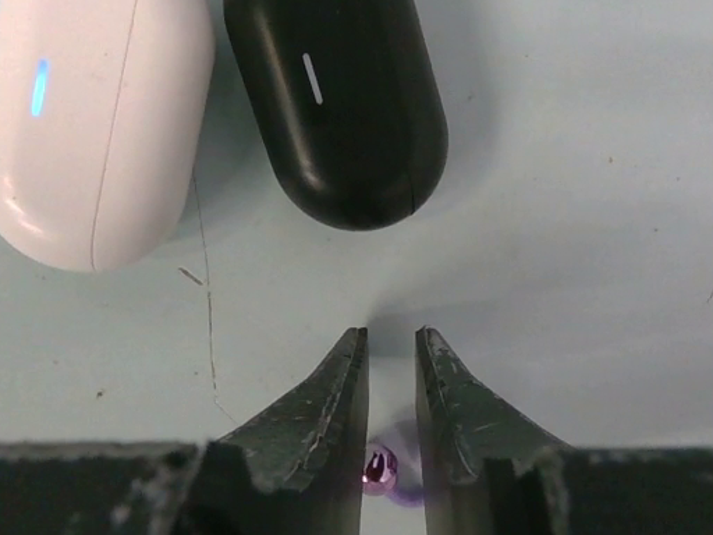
From the viewpoint of this photo, pixel [380, 14] is 0.12 meters away.
The z-distance from the camera to pixel [382, 446] is 0.16 meters.
Pixel [400, 291] has a depth from the camera of 0.15 meters.
Pixel [298, 165] has a depth from the camera of 0.12 meters.
The distance from the camera to pixel [302, 236] is 0.15 meters.
Measured from the camera, pixel [302, 358] is 0.15 meters away.
Pixel [623, 355] appears at a camera distance of 0.17 meters.
